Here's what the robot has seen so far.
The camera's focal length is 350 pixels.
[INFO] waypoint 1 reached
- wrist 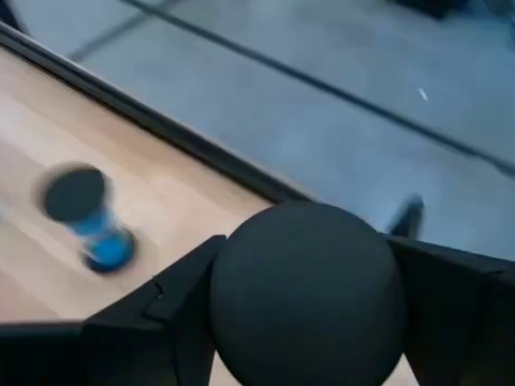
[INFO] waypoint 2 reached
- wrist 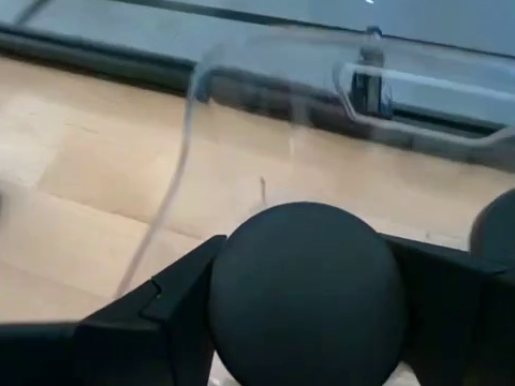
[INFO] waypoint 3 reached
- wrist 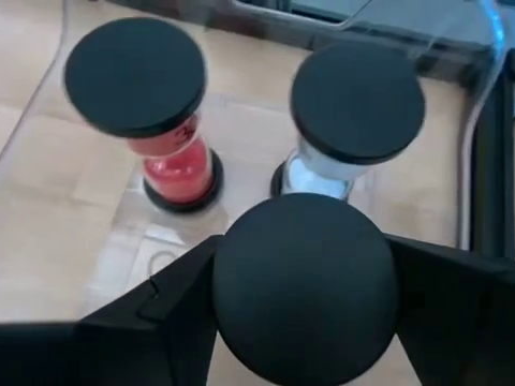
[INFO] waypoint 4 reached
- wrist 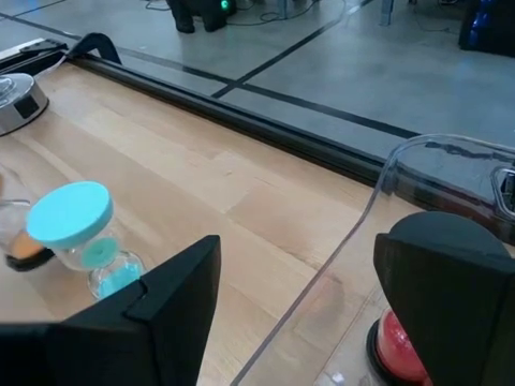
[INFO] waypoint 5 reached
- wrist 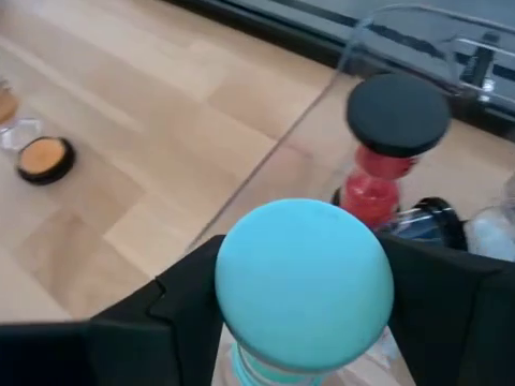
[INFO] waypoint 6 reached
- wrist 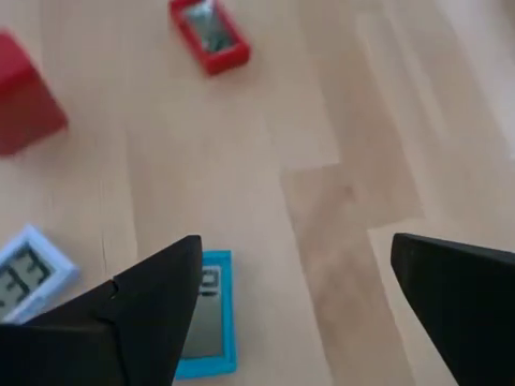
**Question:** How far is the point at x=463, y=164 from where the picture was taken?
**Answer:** ~25cm

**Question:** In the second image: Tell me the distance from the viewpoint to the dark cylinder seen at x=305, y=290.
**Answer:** ~8cm

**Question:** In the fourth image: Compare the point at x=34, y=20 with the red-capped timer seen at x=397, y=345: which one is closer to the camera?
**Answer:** the red-capped timer seen at x=397, y=345

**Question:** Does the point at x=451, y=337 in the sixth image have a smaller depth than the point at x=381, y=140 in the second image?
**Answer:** yes

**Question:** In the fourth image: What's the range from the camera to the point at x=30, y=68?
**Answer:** ~59cm

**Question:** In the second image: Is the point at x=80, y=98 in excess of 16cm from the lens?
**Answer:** yes

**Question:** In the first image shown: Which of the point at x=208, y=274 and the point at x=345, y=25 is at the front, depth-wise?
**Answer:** the point at x=208, y=274

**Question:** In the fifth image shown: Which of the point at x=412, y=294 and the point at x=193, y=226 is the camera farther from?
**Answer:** the point at x=193, y=226

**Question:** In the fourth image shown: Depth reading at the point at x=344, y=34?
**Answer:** ~272cm

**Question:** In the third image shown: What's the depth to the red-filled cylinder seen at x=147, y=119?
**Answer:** ~11cm

